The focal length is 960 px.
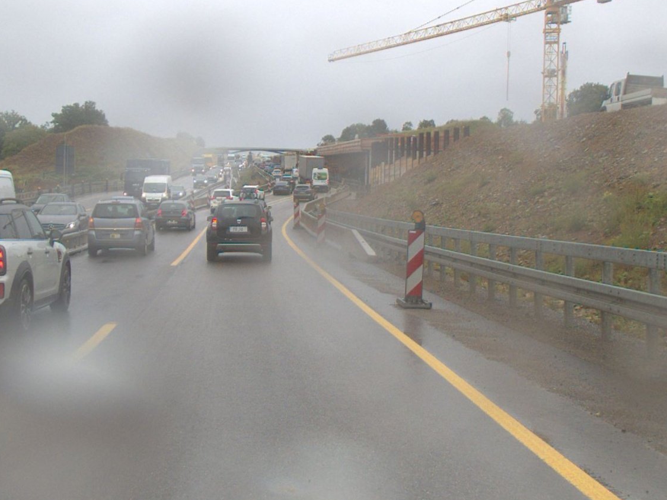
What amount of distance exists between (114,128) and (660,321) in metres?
22.9

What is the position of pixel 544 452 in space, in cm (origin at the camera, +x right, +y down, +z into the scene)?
(132, 121, 619)

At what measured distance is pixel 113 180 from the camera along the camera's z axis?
27.0m

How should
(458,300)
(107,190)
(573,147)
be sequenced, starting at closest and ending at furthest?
(458,300)
(107,190)
(573,147)

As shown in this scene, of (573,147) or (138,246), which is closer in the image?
(138,246)

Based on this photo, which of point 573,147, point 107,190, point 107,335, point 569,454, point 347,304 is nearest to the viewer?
point 569,454

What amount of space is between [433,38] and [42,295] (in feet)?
23.6

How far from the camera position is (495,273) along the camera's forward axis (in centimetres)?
1559

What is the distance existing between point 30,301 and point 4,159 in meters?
1.54

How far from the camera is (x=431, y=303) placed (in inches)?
614

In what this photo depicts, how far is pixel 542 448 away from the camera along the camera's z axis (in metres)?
6.48

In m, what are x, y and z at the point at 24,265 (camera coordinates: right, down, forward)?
(-3.62, 0.18, 10.99)

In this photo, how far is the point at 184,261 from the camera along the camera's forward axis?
27372mm

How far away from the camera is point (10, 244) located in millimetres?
10478

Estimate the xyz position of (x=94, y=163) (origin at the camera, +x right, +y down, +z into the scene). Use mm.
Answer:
(-6872, -2357, 27084)

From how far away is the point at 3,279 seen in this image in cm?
1043

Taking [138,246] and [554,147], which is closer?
[138,246]

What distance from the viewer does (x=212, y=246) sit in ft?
82.3

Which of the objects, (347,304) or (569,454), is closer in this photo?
(569,454)

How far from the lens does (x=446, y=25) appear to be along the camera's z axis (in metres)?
15.3

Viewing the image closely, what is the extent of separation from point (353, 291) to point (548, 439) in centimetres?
909

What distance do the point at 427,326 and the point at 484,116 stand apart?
3.33m

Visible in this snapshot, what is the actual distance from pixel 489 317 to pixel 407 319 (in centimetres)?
129
